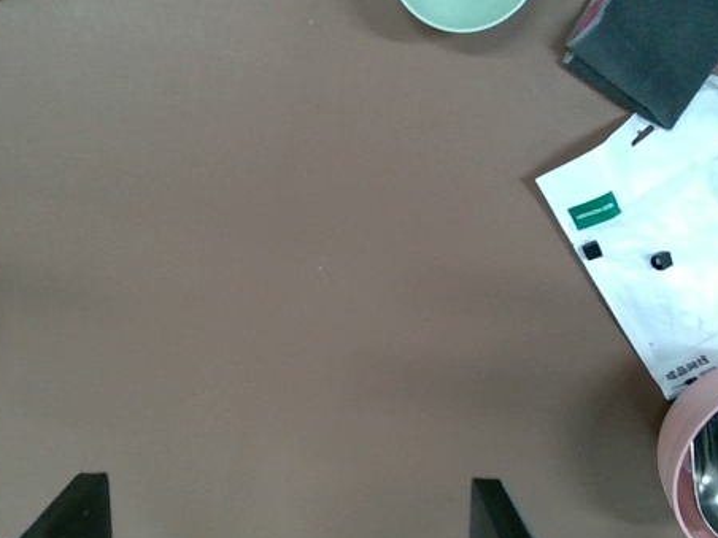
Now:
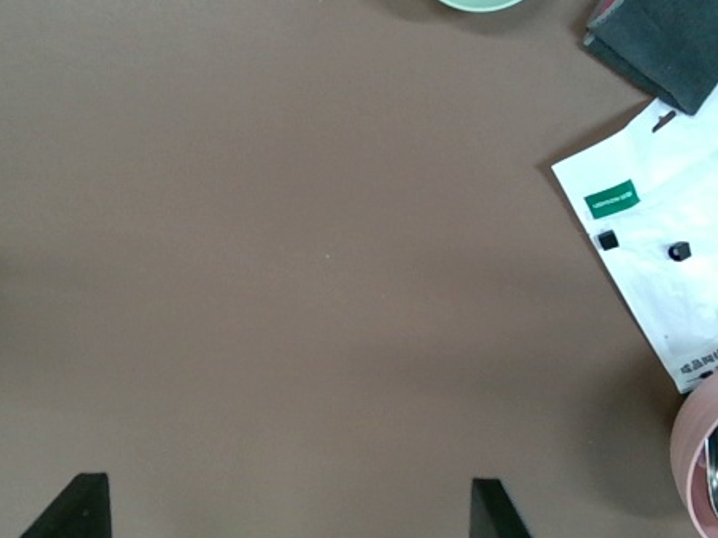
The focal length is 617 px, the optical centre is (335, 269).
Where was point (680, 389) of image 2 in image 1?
[666, 395]
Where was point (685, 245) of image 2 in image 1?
[666, 254]
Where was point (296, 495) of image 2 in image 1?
[291, 505]
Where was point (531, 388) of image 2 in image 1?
[520, 395]
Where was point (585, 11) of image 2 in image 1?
[564, 31]
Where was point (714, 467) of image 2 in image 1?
[700, 472]
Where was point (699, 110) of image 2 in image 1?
[676, 124]
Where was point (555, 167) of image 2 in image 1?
[538, 180]
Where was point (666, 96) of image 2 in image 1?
[643, 111]
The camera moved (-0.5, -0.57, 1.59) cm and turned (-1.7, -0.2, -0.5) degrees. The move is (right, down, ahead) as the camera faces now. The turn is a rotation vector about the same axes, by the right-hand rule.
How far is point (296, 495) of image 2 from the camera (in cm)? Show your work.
Same point in image 1: (291, 505)
Lens distortion: small
Corrected for the turn = (291, 505) rotated by (1.7, 0.2, 0.5) degrees = (292, 484)
Parallax in y = 484 - 495 = -11 px
Pixels from centre = 484 - 269 = 215 px
Depth = (focal length * move down - pixels from centre * move ahead) / parallax = (617 * (-0.57) - 215 * 1.59) / (-11) = (-351.69 - 341.85) / (-11) = -693.54 / (-11) = 63.0 cm
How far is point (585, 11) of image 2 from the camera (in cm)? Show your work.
Same point in image 1: (564, 31)
Lens distortion: small
Corrected for the turn = (564, 31) rotated by (1.7, 0.2, 0.5) degrees = (571, 11)
Parallax in x = 571 - 585 = -14 px
Pixels from centre = 571 - 335 = 236 px
Depth = (focal length * move right - pixels from centre * move ahead) / parallax = (617 * (-0.5) - 236 * 1.59) / (-14) = (-308.5 - 375.24) / (-14) = -683.74 / (-14) = 48.8 cm
